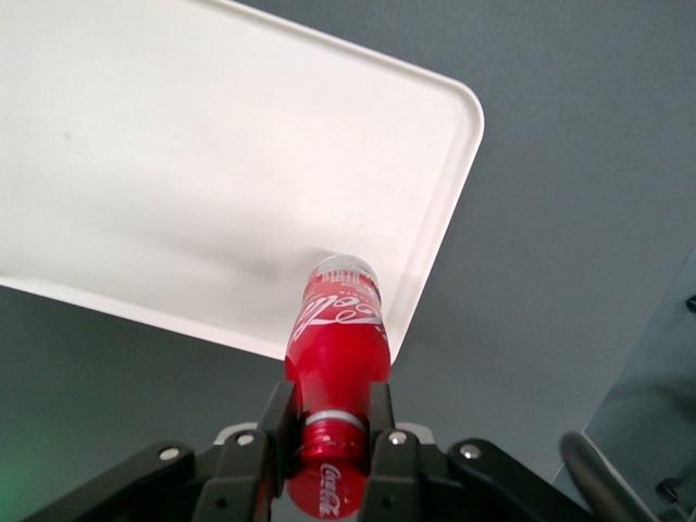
Give a pixel on a beige tray, and its distance along the optical axis in inches. Don't guess: give null if it isn't shown.
x=163, y=152, 12.8 inches
Locate the coke bottle and estimate the distance from the camera (inches). Don't guess: give null if it isn't shown.
x=336, y=336, 6.8 inches
